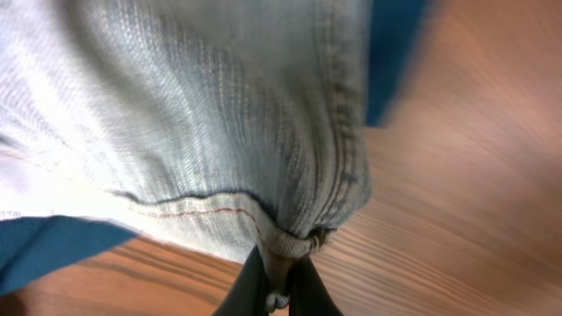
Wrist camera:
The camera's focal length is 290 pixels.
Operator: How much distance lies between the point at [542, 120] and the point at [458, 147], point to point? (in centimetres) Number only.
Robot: 5
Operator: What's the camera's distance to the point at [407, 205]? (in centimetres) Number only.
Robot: 20
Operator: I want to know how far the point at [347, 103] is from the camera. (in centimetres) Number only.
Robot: 15
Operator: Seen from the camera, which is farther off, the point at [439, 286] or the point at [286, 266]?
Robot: point at [439, 286]
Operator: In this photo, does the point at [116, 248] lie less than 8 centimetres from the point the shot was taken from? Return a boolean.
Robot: false
